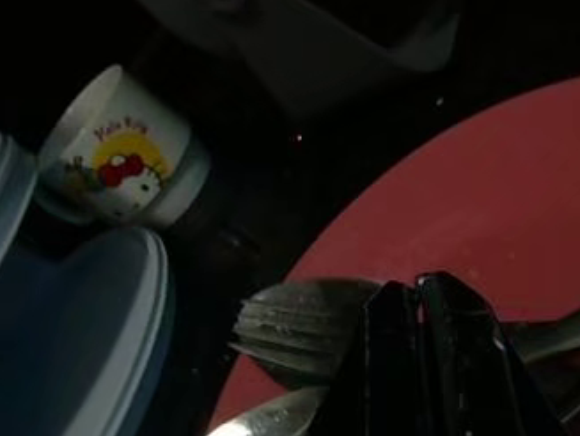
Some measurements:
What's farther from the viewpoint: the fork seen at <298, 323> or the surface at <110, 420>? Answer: the surface at <110, 420>
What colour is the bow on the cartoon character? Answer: Red.
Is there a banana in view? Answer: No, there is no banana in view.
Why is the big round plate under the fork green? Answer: The big round plate under the fork is red, not green.
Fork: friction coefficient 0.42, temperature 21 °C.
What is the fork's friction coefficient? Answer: 0.42
